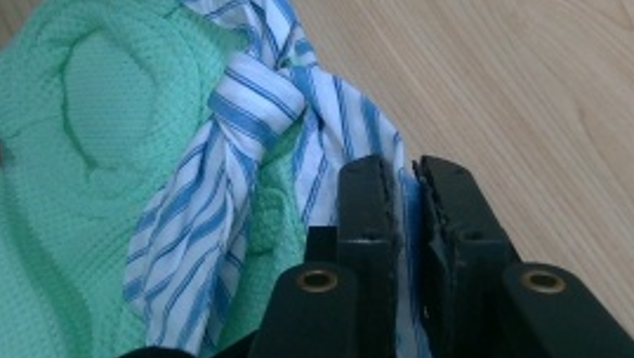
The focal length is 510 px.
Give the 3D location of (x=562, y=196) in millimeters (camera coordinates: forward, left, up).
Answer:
(179, -89, -6)

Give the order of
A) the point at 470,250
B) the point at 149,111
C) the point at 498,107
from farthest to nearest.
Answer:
the point at 498,107, the point at 149,111, the point at 470,250

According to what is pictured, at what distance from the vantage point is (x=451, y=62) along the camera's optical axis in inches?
7.79

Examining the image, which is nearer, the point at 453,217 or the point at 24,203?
the point at 453,217

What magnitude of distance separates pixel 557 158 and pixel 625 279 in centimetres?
4.8

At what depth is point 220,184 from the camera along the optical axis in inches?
3.95

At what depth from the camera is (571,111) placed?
192 millimetres

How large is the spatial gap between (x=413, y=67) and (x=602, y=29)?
0.087 m

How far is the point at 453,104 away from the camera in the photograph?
19.1 centimetres

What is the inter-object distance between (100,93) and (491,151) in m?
0.135

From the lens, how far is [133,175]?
0.160m

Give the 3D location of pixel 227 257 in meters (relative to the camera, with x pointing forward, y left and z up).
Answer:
(0.100, 0.017, -0.015)

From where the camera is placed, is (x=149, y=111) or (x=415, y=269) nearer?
(x=415, y=269)

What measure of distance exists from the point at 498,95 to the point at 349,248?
0.467ft

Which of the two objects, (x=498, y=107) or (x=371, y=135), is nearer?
(x=371, y=135)

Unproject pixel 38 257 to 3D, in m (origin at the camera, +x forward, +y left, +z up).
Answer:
(0.160, 0.083, -0.024)

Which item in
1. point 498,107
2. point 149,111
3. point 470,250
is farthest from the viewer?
point 498,107

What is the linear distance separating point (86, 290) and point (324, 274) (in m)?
0.107

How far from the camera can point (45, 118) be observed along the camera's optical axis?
17.2 cm

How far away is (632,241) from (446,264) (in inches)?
5.33

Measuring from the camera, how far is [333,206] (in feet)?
0.316

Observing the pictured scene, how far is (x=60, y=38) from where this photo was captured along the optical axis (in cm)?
16.9

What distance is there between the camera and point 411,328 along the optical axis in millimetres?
89
